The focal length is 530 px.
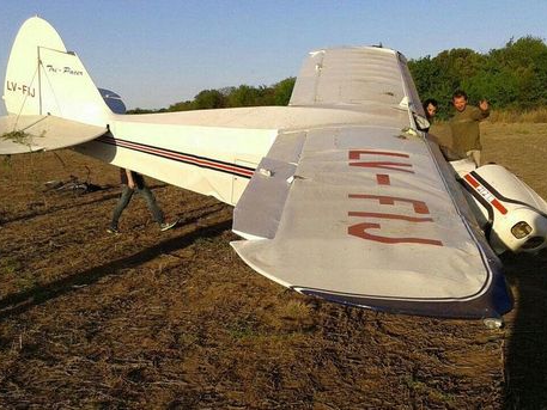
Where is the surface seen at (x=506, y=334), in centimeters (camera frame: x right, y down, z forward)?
(202, 112, 453)

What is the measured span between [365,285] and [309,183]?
1.67 m

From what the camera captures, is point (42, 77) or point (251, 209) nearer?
point (251, 209)

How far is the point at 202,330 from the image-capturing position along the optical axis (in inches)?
196

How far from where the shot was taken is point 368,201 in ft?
12.3

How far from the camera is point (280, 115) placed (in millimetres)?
7041

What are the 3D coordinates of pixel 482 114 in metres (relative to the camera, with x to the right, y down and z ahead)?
(3.48, -1.51, 8.69)

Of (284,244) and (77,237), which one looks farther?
(77,237)

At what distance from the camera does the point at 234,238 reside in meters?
8.24

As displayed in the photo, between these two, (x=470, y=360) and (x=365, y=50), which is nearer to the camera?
(x=470, y=360)

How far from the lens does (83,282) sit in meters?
6.52

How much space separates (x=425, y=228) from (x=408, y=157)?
1.70 metres

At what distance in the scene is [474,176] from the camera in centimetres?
600

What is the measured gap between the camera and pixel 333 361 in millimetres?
4253

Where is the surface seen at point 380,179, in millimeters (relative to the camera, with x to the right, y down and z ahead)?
(847, -200, 4191)

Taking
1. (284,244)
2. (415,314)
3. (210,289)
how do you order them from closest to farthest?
(415,314) < (284,244) < (210,289)

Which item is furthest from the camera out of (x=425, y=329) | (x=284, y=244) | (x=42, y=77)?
(x=42, y=77)

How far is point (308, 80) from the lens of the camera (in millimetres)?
9833

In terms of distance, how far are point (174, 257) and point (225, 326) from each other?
8.93ft

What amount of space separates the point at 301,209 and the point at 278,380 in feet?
4.32

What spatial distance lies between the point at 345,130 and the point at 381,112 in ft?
4.30

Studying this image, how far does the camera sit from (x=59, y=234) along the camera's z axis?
9.08 meters

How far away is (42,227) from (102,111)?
9.11ft
